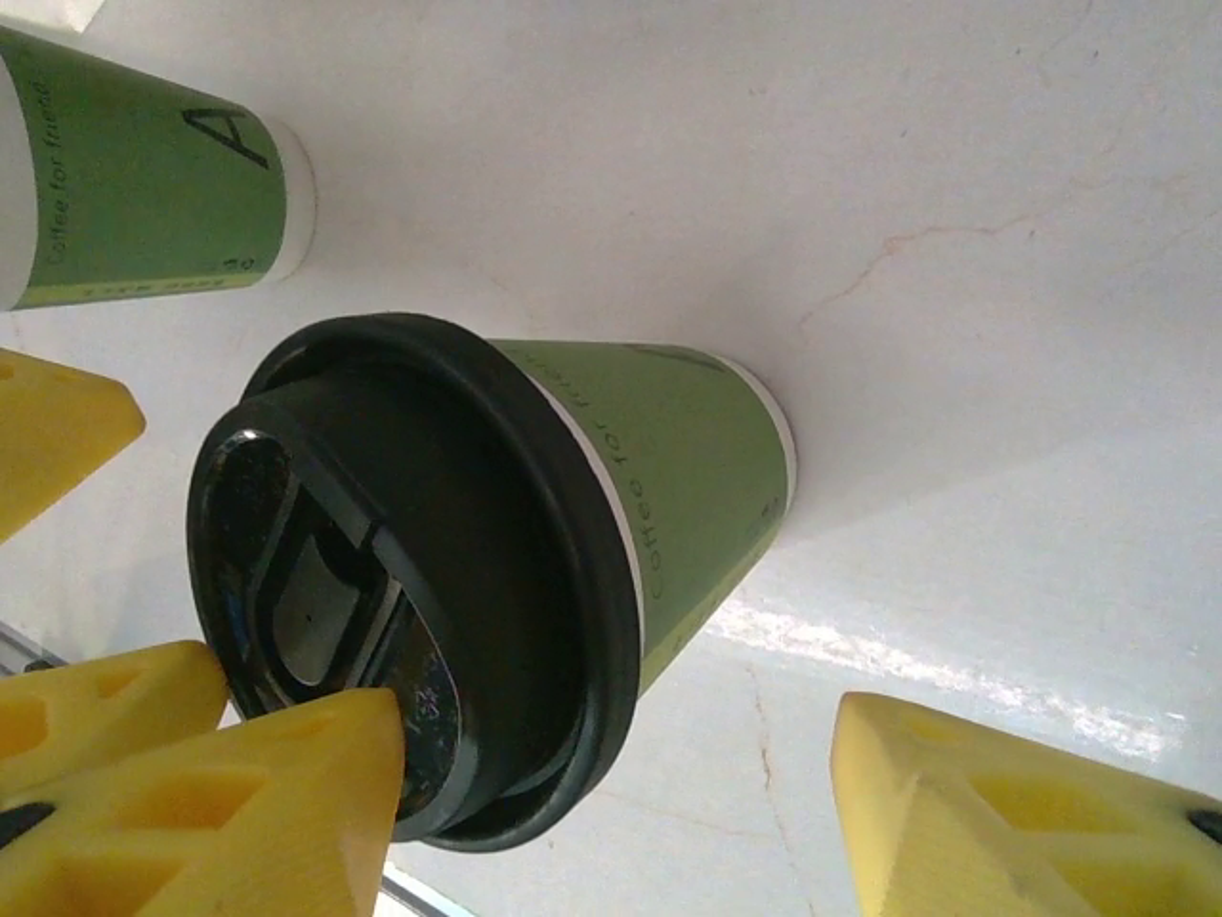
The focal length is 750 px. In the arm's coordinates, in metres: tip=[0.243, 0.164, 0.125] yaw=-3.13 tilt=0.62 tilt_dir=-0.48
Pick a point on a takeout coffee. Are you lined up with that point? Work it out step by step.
Takeout coffee: at (669, 478)
Where the gripper would land, going straight down: (641, 706)
Gap right in the picture ~ -0.012 m (measured parallel to the ground, though from here the point appears right of the landing spot)
Gap up in the picture ~ 0.024 m
Picture right, in the arm's axes = (cos(yaw), sin(yaw)) = (cos(-3.13), sin(-3.13)) = (-1.000, -0.012)
Picture up, in the arm's axes = (-sin(yaw), cos(yaw)) = (0.012, -1.000)
Move = gap right * picture right + gap up * picture up = -0.012 * (-1.000, -0.012) + 0.024 * (0.012, -1.000) = (0.012, -0.024) m
Goal = tip + move = (0.243, 0.164) + (0.012, -0.024) = (0.255, 0.140) m
Distance to move = sqrt(0.012**2 + (-0.024)**2) = 0.027 m
Lined up (within 0.02 m)? 0.027 >= 0.02, so no
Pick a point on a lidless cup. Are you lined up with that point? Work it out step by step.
Lidless cup: at (134, 182)
Where the gripper would land, going straight down: (641, 706)
Gap right in the picture ~ -0.189 m
Gap up in the picture ~ 0.088 m
Picture right, in the arm's axes = (cos(yaw), sin(yaw)) = (cos(-3.13), sin(-3.13)) = (-1.000, -0.012)
Picture up, in the arm's axes = (-sin(yaw), cos(yaw)) = (0.012, -1.000)
Move = gap right * picture right + gap up * picture up = -0.189 * (-1.000, -0.012) + 0.088 * (0.012, -1.000) = (0.190, -0.086) m
Goal = tip + move = (0.243, 0.164) + (0.190, -0.086) = (0.433, 0.078) m
Distance to move = sqrt(0.190**2 + (-0.086)**2) = 0.209 m
Lined up (within 0.02 m)? 0.209 >= 0.02, so no
